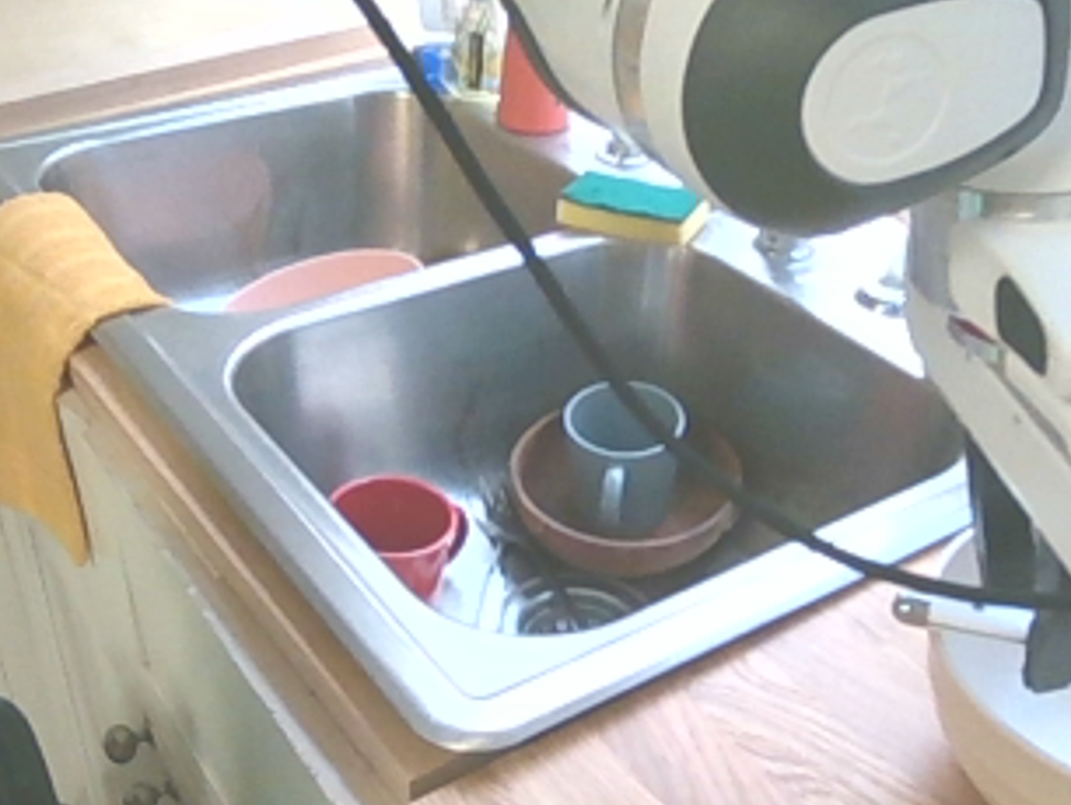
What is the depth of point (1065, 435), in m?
0.437
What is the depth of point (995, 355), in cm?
48.5
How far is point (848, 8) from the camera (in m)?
0.335
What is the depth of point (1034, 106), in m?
0.364
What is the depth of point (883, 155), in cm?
35.8
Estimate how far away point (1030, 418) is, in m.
0.458
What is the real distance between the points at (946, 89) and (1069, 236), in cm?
8.0
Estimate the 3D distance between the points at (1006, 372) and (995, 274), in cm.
7.1
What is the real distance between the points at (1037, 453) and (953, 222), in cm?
8.6
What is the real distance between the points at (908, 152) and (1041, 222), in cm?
7.5
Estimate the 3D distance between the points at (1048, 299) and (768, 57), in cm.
11.8
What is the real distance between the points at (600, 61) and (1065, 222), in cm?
14.6
